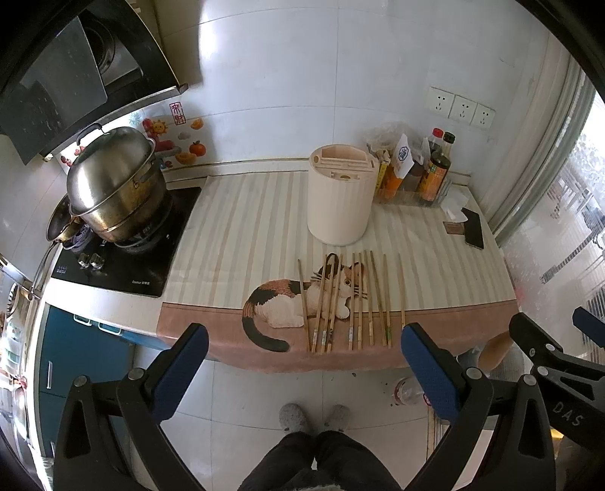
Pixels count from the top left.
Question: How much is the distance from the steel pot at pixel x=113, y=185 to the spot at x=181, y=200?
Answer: 306mm

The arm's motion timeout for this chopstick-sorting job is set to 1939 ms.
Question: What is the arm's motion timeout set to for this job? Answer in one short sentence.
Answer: The motion timeout is set to 1939 ms.

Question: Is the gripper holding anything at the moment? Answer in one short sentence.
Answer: No, the gripper isn't holding anything.

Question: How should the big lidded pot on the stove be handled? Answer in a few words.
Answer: Keep it level; it may be hot.

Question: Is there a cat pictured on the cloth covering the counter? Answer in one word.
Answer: Yes

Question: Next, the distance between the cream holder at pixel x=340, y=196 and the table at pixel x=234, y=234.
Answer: 310mm

